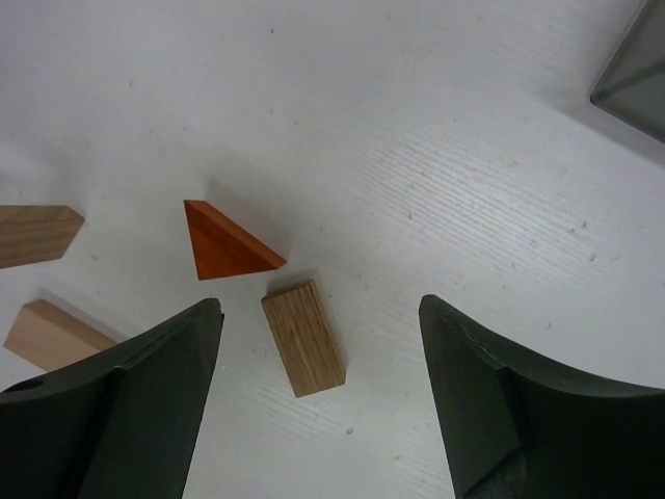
Which should be considered farther from the gripper's fingertips, the orange triangle or the long pale tan wooden block at x=35, y=233?
long pale tan wooden block
The shorter tan rectangular wooden block at x=294, y=311 right of jaws?
no
vertically in the picture, does the shorter tan rectangular wooden block at x=294, y=311 go down or up to reach the long pale tan wooden block at x=35, y=233?
up
